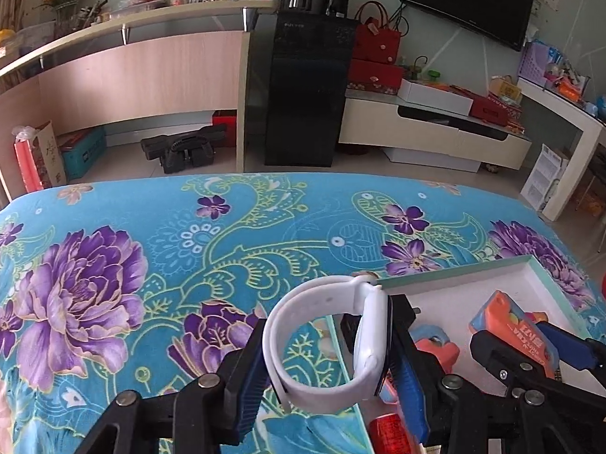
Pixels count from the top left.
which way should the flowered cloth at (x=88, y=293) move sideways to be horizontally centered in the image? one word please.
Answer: right
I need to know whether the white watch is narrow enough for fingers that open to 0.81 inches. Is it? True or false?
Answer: false
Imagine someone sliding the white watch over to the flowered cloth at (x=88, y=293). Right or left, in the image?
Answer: left
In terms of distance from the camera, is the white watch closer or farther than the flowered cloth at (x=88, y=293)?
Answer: closer
